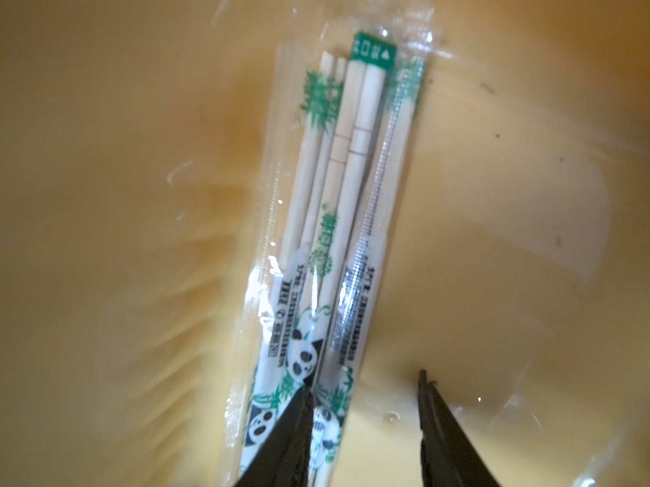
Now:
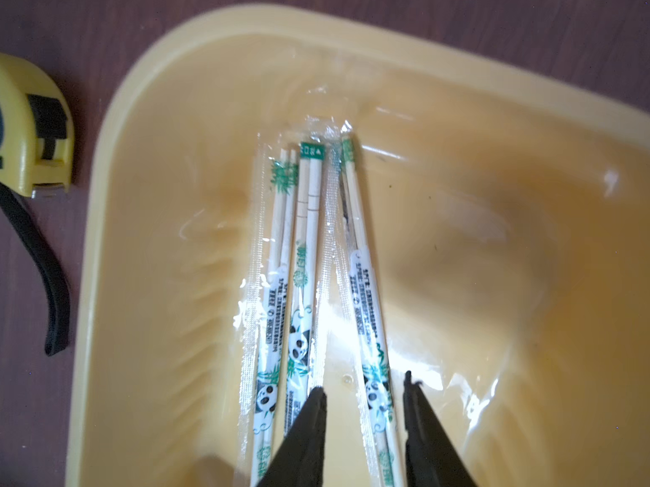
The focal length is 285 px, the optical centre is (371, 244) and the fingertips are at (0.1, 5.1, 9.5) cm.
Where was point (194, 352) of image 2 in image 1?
[175, 367]
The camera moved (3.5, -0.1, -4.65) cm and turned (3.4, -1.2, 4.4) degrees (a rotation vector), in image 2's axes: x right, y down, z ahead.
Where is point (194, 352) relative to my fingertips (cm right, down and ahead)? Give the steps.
Match in image 1: (175, 367)
Lens distortion: small
With the camera's turn undone = (175, 367) rotated by (-3.4, 1.2, -4.4) degrees = (189, 401)
Parallax in y = 401 - 352 = 49 px
Pixels from centre = 401 - 244 = 157 px
Depth = (focal length * move down - pixels from centre * move ahead) / parallax = (285 * (-0.1) - 157 * (-4.65)) / 49 = (-28.5 - (-730.05)) / 49 = 701.55 / 49 = 14.3 cm
Right of the camera ≈ -8.9 cm
Down from the camera ≈ 5.1 cm
Offset = (right, down, depth) - fingertips = (-8.9, 5.1, 14.3) - (0.1, 5.1, 9.5) = (-9.0, 0.0, 4.8) cm
Between the fingers? no
